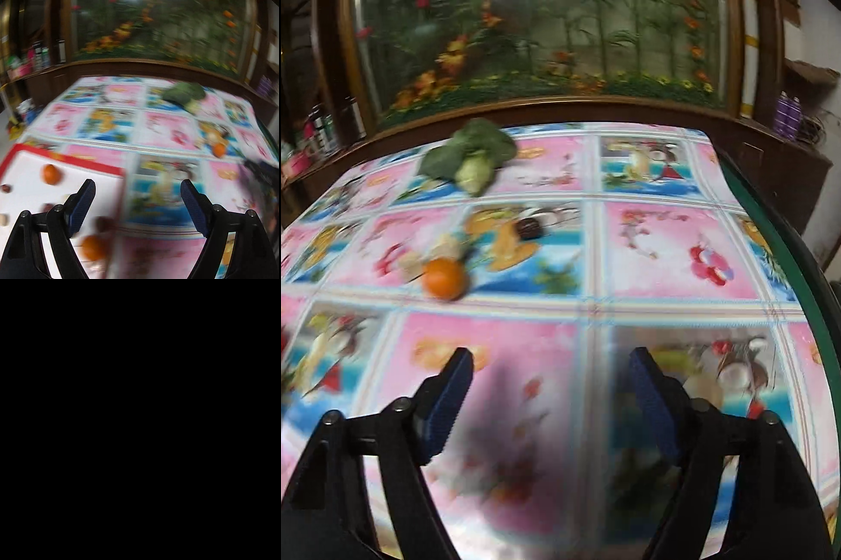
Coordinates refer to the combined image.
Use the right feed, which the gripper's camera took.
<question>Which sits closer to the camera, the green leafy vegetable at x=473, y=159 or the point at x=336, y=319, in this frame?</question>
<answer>the point at x=336, y=319</answer>
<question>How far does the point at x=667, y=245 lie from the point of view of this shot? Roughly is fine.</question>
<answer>0.20 m</answer>
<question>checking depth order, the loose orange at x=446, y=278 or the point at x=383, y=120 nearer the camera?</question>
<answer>the loose orange at x=446, y=278</answer>
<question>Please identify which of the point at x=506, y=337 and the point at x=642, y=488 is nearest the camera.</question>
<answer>the point at x=642, y=488</answer>
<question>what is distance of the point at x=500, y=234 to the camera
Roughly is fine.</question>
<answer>0.22 m</answer>
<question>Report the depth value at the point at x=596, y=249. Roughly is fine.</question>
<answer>0.20 m</answer>
